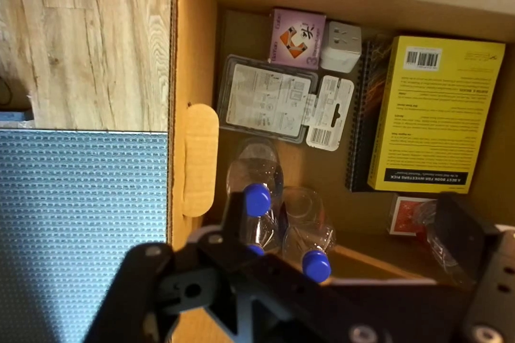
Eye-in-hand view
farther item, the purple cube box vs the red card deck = The red card deck.
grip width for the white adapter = 49 mm.
